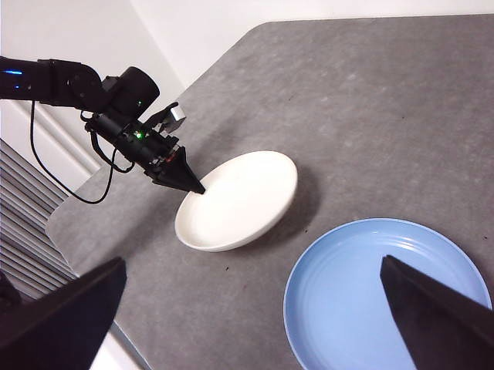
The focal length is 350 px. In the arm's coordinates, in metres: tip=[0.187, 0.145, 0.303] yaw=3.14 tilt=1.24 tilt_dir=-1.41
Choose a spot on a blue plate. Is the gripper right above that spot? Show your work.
Blue plate: pixel (340, 327)
Where the gripper would land: below the image
Offset right in the image ≈ -0.022 m
Offset up in the image ≈ 0.100 m
Image right, in the arm's axes = (cos(yaw), sin(yaw)) = (cos(3.14), sin(3.14)) = (-1.000, 0.002)
Image up, in the arm's axes = (-sin(yaw), cos(yaw)) = (-0.002, -1.000)
Move = offset right * image right + offset up * image up = -0.022 * (-1.000, 0.002) + 0.100 * (-0.002, -1.000) = (0.022, -0.100) m
New position = tip + move = (0.187, 0.145) + (0.022, -0.100) = (0.209, 0.045) m
Distance to move = sqrt(0.022^2 + (-0.100)^2) = 0.102 m
Lined up (within 0.02 m)? 0.102 >= 0.02, so no
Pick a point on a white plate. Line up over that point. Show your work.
White plate: pixel (249, 193)
Where the gripper would land: below the image
Offset right in the image ≈ -0.113 m
Offset up in the image ≈ 0.310 m
Image right, in the arm's axes = (cos(yaw), sin(yaw)) = (cos(3.14), sin(3.14)) = (-1.000, 0.002)
Image up, in the arm's axes = (-sin(yaw), cos(yaw)) = (-0.002, -1.000)
Move = offset right * image right + offset up * image up = -0.113 * (-1.000, 0.002) + 0.310 * (-0.002, -1.000) = (0.112, -0.310) m
New position = tip + move = (0.187, 0.145) + (0.112, -0.310) = (0.299, -0.165) m
Distance to move = sqrt(0.112^2 + (-0.310)^2) = 0.330 m
Already lined up (within 0.02 m)? 0.330 >= 0.02, so no
